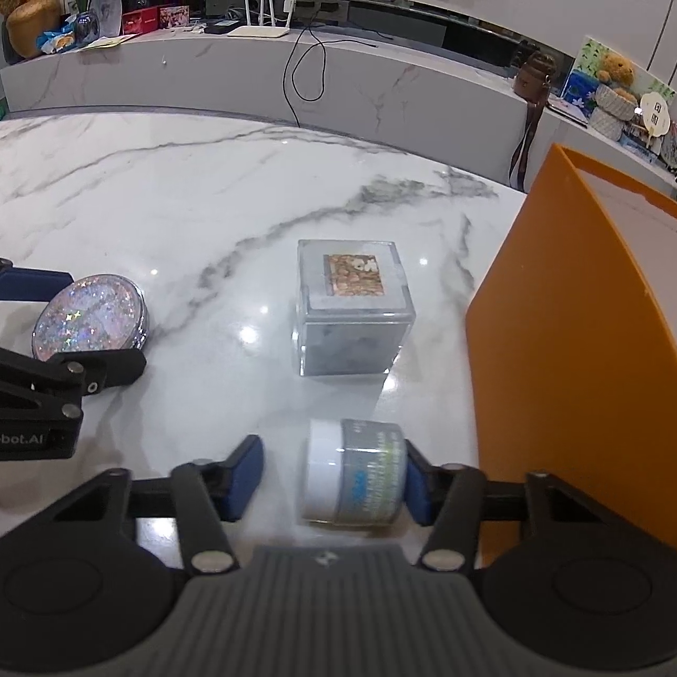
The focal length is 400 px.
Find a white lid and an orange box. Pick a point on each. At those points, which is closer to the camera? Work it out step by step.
White lid: at (324, 472), depth: about 12.5 cm
Orange box: at (599, 368), depth: about 9.5 cm
Depths: 9.5 < 12.5
Closer to the camera: orange box
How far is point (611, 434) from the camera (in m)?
0.085
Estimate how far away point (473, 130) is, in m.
0.989
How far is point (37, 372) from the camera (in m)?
0.112
